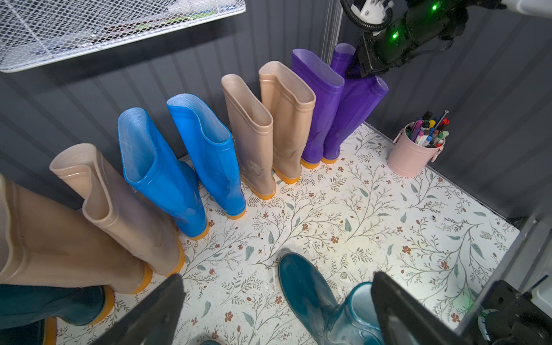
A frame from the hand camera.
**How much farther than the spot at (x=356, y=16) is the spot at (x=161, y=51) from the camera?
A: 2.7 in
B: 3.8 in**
B

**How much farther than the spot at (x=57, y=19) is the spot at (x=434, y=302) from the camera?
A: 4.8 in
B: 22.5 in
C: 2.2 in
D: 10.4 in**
A

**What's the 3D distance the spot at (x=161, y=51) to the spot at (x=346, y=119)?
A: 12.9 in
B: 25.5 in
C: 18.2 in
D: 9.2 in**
C

